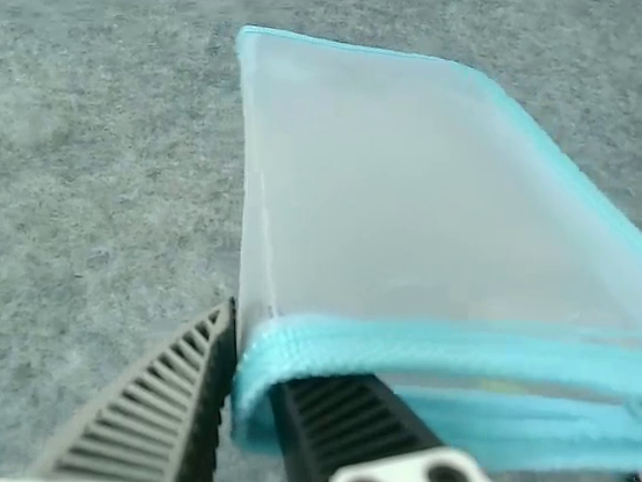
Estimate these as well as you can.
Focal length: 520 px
<question>Tell me the distance from the camera to the pouch at (393,201). Use cm.</question>
<answer>22.1</answer>
<question>How much distance separates the camera from point (364,212) in cm?</question>
<answer>21.4</answer>
<question>what is distance of point (450,270) to the camera
Use cm.</question>
<answer>20.6</answer>
